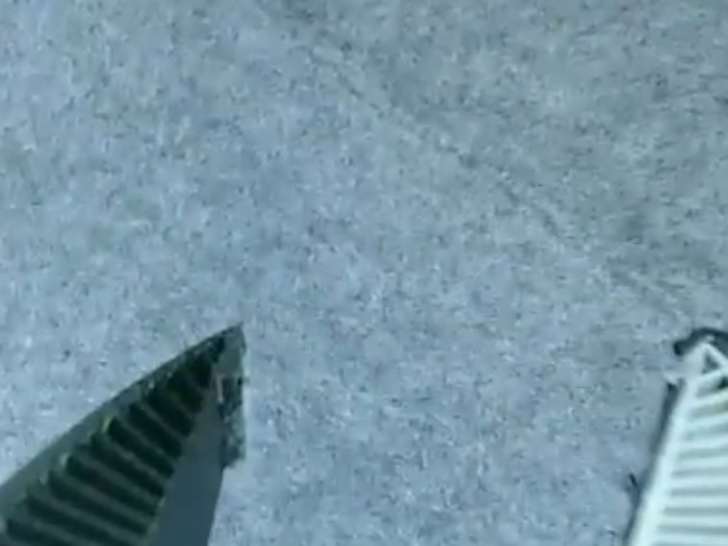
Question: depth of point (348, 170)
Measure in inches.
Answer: 11.0

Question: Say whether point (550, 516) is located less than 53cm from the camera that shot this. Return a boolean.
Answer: true

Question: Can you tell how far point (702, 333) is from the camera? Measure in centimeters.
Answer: 25.8

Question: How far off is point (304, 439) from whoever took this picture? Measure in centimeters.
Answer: 26.6

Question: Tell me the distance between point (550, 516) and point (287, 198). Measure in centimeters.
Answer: 12.2

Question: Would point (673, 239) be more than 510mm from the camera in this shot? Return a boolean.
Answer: false

